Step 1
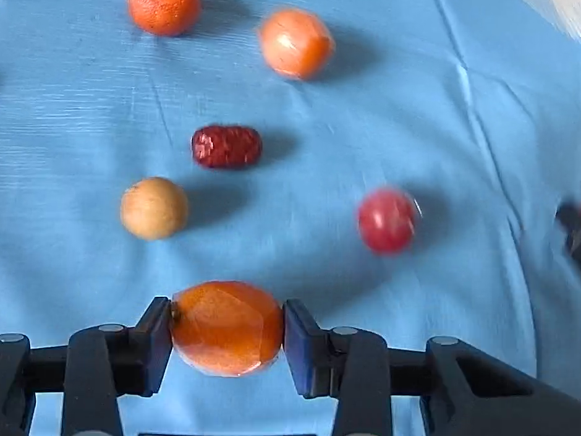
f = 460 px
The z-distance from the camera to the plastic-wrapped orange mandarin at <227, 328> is 13 cm.
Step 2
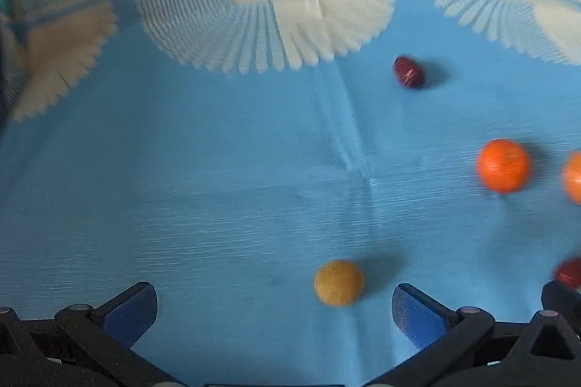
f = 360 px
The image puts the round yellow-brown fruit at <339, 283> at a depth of 19 cm.
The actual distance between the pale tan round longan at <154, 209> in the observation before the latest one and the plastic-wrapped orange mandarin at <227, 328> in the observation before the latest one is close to 7 cm.
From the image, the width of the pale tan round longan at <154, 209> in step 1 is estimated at 3 cm.
